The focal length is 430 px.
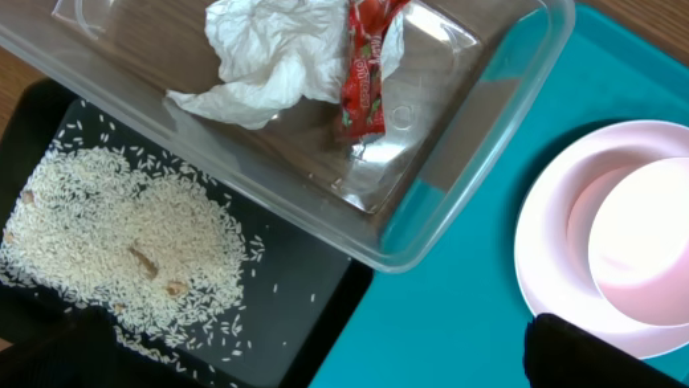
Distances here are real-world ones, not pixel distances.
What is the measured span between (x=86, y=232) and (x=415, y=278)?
260 millimetres

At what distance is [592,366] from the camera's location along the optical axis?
7.7 cm

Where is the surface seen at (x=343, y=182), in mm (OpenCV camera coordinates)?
(-1, -9, 336)

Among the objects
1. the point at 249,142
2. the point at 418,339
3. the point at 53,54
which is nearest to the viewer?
the point at 53,54

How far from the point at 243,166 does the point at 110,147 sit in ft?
0.41

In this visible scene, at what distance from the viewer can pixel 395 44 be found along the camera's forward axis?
315 mm

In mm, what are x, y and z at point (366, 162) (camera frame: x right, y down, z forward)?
(16, -25, 335)

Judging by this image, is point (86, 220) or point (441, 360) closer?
point (86, 220)

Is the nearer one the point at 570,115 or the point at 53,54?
the point at 53,54

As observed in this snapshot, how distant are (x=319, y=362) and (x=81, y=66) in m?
0.27

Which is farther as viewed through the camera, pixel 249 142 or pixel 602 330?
pixel 602 330

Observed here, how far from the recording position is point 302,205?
0.843 feet

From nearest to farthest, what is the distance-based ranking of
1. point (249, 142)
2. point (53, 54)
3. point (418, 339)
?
point (53, 54) < point (249, 142) < point (418, 339)

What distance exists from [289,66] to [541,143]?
0.21 metres

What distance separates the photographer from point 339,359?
1.172 ft

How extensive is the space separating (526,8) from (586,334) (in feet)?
0.74

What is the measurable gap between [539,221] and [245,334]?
0.815 ft

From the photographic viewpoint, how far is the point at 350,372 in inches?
14.17

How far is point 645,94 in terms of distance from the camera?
34.2 cm

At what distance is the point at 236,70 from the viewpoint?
0.29 m

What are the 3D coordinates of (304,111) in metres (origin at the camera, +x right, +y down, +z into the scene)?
(-0.031, -0.062, 0.322)

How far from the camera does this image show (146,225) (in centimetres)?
32.5

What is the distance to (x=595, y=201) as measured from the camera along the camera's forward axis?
312 millimetres
